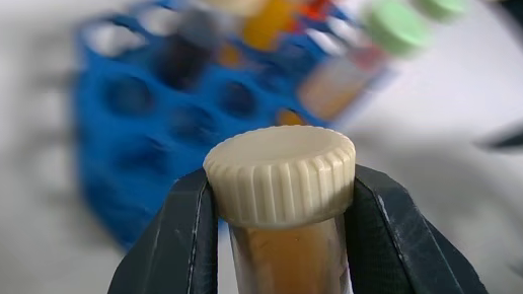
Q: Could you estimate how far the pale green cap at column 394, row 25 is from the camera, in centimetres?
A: 19.9 centimetres.
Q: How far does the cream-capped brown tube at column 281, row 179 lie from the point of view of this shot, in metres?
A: 0.081 metres.
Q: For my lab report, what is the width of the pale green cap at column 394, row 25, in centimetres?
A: 3.5 centimetres.
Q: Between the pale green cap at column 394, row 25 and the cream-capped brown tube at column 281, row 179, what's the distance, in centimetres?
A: 15.1 centimetres.
